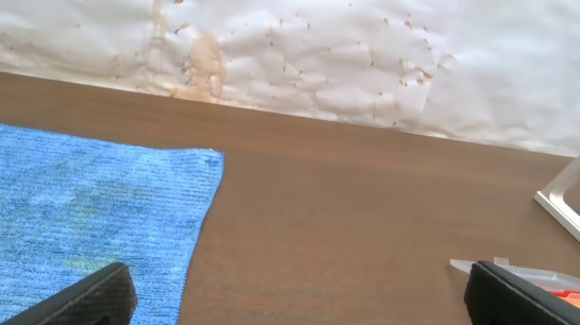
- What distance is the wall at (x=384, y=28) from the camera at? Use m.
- 0.557 m
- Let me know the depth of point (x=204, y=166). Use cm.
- 42.3 cm
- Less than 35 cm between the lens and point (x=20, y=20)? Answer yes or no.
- no
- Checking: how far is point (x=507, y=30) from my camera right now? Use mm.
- 563 mm
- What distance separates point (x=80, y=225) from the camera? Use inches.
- 12.5 in
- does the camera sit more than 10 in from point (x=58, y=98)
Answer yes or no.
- yes
